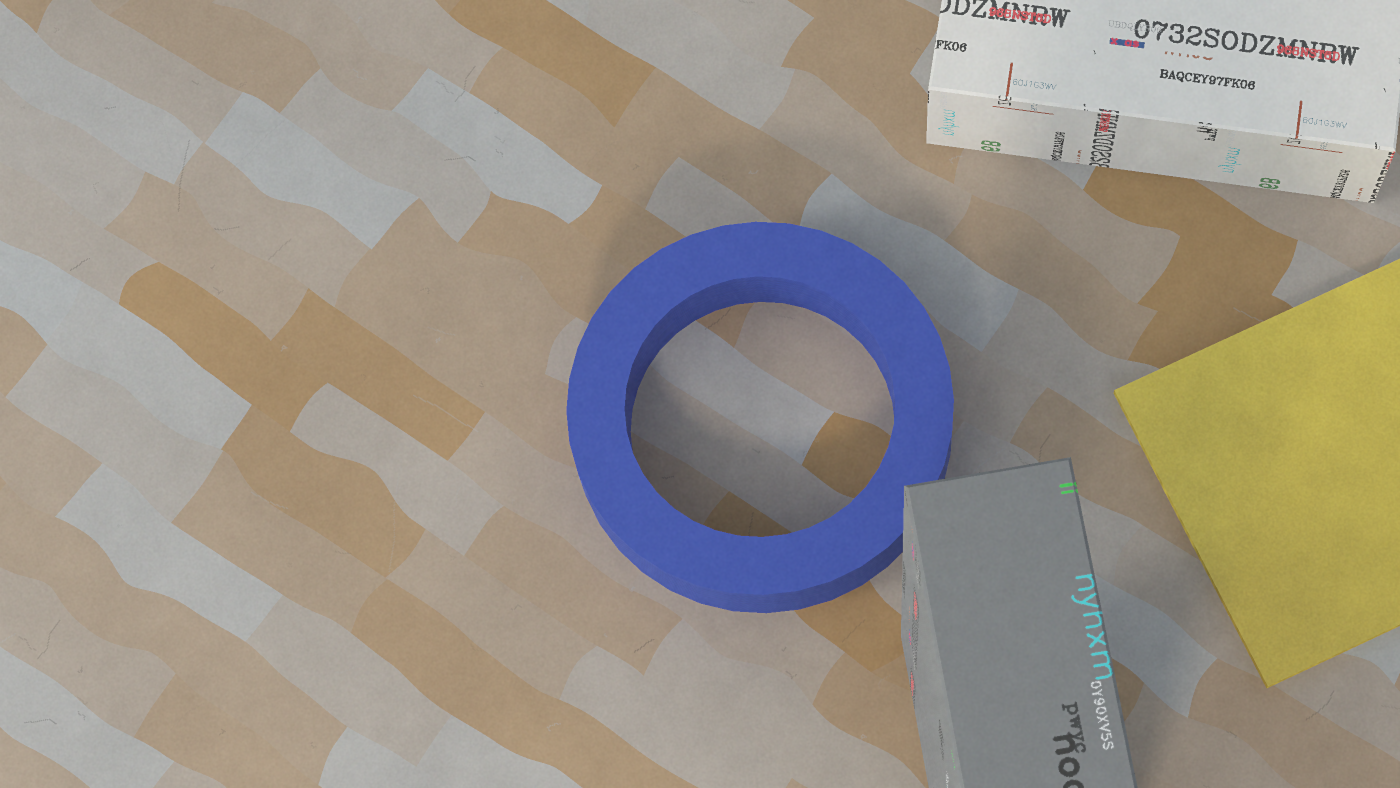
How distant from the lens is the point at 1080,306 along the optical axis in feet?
3.190

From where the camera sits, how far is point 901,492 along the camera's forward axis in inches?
36.82

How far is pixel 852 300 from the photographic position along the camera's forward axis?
951 mm

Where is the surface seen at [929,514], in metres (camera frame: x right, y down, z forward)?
(0.053, 0.028, 0.781)

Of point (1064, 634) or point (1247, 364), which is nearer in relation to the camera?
point (1064, 634)

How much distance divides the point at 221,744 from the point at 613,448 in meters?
0.139

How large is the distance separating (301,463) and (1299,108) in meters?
0.301

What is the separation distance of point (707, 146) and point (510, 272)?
0.069 m

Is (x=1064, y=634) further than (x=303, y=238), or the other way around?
(x=303, y=238)

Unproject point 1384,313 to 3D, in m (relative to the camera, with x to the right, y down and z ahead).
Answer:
(0.196, -0.023, 0.963)

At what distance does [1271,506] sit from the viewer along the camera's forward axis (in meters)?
0.950

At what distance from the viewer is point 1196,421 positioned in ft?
3.141

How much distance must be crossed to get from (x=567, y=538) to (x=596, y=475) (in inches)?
1.13

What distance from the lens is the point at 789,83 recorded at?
996 mm

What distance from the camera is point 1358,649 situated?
94.1 centimetres

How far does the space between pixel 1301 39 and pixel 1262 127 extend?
0.029 m

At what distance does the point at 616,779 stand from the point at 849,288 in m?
0.153

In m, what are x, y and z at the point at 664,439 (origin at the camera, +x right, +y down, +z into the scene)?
(-0.010, 0.013, 0.968)

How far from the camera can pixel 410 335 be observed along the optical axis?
0.981 metres

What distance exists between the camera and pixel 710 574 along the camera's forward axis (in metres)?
0.932

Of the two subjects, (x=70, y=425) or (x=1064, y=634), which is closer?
(x=1064, y=634)
